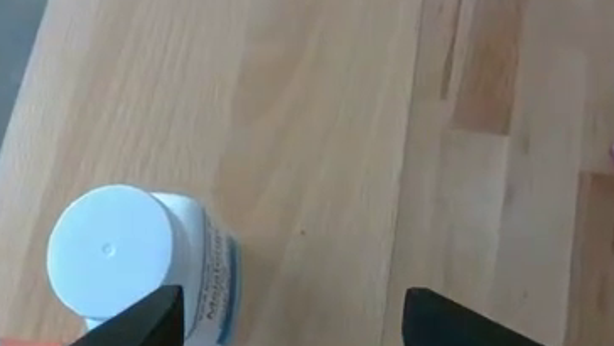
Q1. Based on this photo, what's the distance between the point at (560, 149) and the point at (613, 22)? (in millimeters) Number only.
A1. 103

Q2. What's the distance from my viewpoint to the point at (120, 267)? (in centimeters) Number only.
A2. 15

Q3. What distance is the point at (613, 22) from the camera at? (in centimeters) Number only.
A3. 41

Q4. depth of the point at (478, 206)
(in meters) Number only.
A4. 0.37

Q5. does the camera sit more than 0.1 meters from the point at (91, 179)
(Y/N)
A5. Y.

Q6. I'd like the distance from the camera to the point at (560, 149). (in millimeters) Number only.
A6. 380

